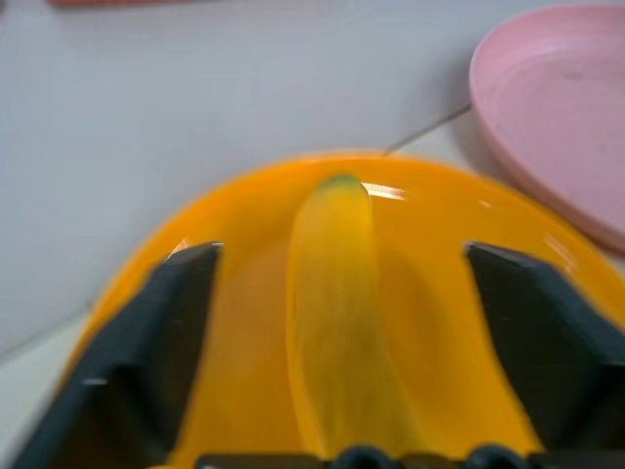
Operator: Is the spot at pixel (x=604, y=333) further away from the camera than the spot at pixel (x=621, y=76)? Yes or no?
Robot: No
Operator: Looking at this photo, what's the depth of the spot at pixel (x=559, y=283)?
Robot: Around 7.5 centimeters
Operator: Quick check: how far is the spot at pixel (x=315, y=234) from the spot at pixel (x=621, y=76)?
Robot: Around 23.9 centimeters
